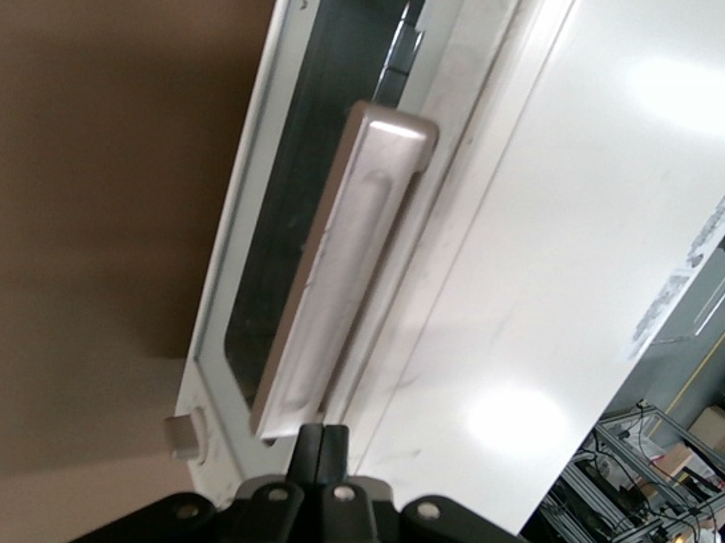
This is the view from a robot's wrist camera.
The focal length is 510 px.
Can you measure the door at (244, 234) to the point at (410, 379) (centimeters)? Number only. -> 15.3
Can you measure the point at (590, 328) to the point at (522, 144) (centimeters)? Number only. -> 12.7
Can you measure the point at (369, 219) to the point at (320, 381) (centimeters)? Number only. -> 6.8
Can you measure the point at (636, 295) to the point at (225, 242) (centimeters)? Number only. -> 23.5
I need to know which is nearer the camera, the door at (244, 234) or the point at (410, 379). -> point at (410, 379)
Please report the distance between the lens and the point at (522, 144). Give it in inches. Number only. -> 6.2
